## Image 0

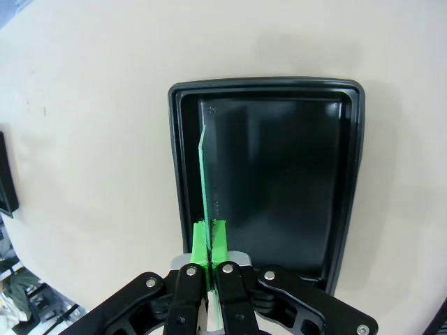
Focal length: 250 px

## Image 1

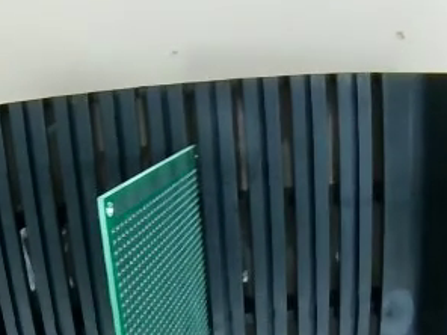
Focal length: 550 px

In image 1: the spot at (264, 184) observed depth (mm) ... 188
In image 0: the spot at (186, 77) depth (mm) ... 205
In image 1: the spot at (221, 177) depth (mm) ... 185
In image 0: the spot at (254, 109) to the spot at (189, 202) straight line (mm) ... 92
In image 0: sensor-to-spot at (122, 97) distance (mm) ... 233
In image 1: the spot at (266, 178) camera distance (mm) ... 187
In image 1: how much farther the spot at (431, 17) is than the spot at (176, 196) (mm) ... 38
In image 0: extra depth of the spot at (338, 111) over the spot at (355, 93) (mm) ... 30
